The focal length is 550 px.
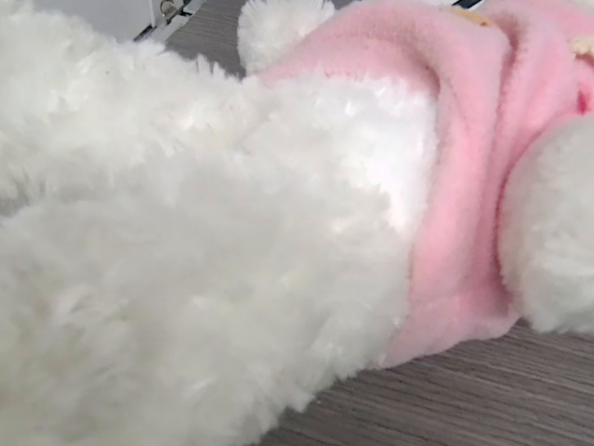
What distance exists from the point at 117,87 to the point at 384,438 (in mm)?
126

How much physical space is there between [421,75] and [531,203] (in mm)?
42

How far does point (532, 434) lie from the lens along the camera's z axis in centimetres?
17.7

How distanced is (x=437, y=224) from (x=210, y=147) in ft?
0.18

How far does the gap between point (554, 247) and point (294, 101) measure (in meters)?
0.07

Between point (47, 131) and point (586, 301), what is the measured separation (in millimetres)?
121

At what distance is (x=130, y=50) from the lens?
5.54 inches

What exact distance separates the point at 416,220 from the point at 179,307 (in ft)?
0.19

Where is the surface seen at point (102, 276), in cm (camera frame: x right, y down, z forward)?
(-3.0, 0.8, 8.5)

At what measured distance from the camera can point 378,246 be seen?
0.12m

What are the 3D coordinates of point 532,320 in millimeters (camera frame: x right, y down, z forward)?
(52, 20, 117)

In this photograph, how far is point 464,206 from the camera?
0.12 metres

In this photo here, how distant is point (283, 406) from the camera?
0.10 m

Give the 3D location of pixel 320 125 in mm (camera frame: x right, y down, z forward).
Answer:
(6, -20, 129)

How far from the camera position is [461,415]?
7.13 inches

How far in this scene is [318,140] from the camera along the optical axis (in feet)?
0.42

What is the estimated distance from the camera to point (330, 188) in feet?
0.40

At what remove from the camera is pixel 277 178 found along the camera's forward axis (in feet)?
0.39
